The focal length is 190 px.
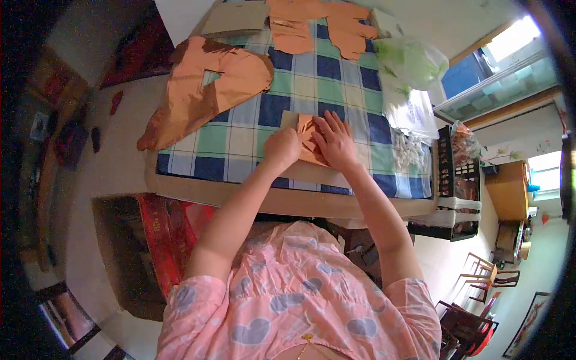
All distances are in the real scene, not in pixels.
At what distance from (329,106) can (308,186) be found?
0.218m

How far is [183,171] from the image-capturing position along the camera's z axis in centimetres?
37.6

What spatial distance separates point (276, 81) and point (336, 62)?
0.209 m

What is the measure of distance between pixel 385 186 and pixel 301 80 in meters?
0.368

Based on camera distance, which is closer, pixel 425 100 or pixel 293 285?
pixel 293 285

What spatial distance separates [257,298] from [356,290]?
15.9cm

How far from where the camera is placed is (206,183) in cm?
32.3

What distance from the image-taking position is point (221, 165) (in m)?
0.391

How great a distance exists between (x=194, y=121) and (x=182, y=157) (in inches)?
3.73

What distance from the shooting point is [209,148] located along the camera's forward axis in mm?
393

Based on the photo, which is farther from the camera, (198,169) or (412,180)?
(412,180)

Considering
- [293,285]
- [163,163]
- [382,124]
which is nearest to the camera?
[293,285]

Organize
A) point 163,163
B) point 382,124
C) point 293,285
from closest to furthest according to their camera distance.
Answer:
point 293,285 → point 163,163 → point 382,124

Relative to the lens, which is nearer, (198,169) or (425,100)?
(198,169)

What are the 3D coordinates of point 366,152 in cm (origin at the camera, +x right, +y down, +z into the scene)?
(19.4, -7.0, 45.9)

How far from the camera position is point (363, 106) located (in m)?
0.475

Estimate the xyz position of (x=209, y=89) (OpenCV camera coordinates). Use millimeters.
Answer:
(-219, -233, 409)

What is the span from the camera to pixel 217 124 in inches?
15.83

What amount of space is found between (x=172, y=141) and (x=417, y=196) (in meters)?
0.711

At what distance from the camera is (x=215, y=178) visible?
385 millimetres

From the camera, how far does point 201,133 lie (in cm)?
39.4

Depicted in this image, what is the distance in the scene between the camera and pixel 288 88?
442mm

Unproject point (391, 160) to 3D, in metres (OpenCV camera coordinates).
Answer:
(0.273, -0.049, 0.455)
